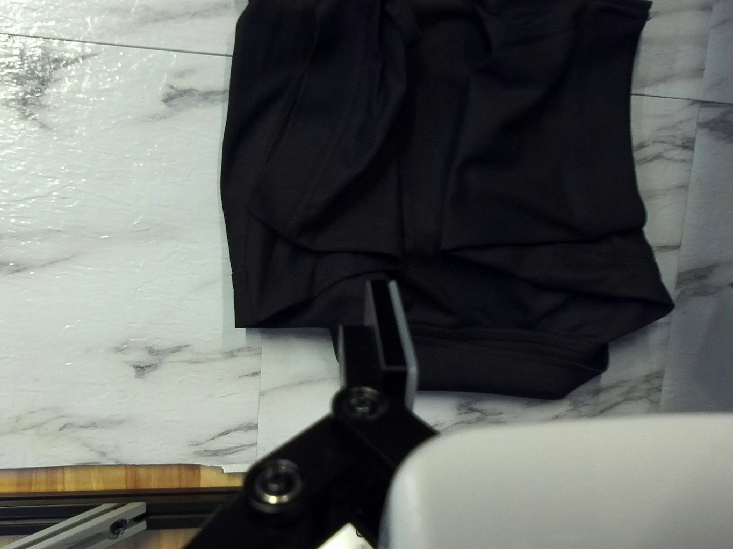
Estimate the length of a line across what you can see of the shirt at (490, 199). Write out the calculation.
Physical size ≈ 27.9 cm
Endpoints: (222, 199), (640, 199)
Apparent size = 640 - 222 = 418 px
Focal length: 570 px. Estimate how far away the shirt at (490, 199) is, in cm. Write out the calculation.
Depth = focal length * physical size / apparent size = 570 * 27.9 / 418 = 38.0 cm
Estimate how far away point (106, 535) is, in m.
0.356
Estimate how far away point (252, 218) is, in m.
0.357
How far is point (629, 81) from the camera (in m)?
0.384
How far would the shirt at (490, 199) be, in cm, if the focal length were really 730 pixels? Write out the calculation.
Depth = focal length * physical size / apparent size = 730 * 27.9 / 418 = 48.7 cm
